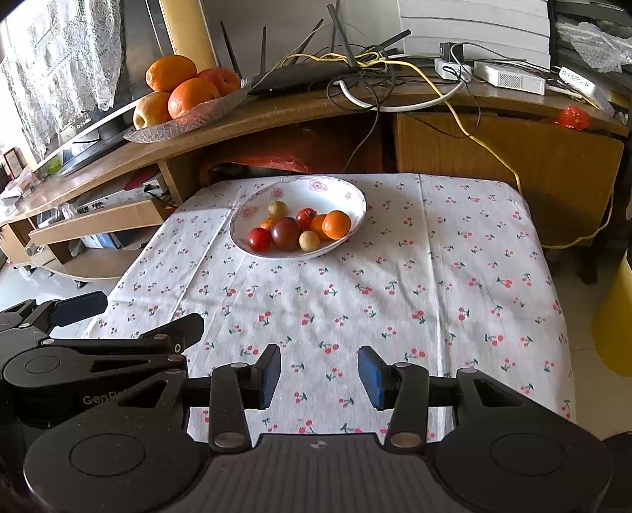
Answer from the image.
Looking at this photo, is the spot at [454, 151] or the spot at [126, 183] farther from where the picture was taken?
Answer:
spot at [126, 183]
Checking: how far is the spot at [154, 311] from my camera right now? Answer in m.
Answer:
0.343
Is the camera closer to the spot at [100, 254] than to the spot at [365, 299]? (Y/N)
Answer:
N.
Given the spot at [310, 111] and the spot at [566, 311], return the one closer to the camera.
Answer:
spot at [310, 111]
Quick check: how far is the spot at [100, 254] from the spot at [566, 311]? Answer in m.
Answer:
1.276
